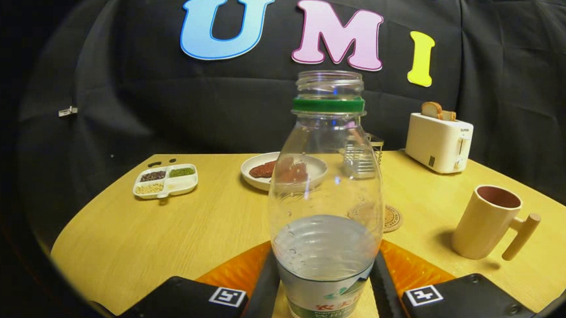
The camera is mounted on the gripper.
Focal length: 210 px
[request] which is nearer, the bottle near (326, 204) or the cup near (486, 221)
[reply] bottle
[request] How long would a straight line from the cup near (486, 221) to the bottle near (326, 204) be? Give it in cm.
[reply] 24.8
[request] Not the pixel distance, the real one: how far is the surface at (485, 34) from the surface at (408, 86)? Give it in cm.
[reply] 78.4
